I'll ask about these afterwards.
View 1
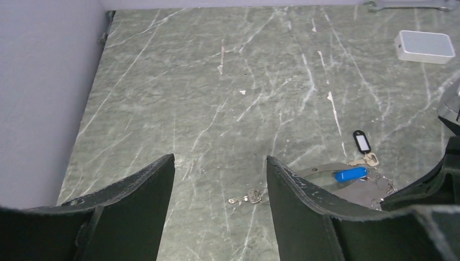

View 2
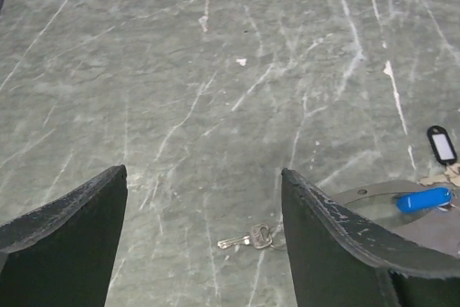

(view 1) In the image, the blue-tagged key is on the right.
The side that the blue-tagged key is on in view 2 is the right.
